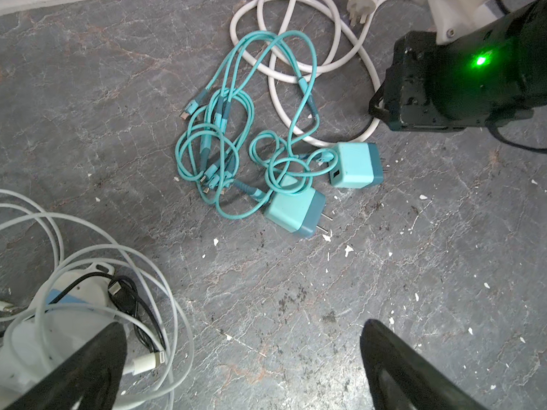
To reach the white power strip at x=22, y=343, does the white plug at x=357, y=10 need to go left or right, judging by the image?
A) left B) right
A) left
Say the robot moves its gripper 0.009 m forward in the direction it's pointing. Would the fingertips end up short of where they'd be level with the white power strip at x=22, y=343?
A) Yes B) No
A) Yes
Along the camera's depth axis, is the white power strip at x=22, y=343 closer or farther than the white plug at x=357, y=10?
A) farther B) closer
B) closer
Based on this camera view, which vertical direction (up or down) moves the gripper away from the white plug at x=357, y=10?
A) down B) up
A) down
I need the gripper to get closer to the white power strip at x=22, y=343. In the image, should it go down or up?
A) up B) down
B) down
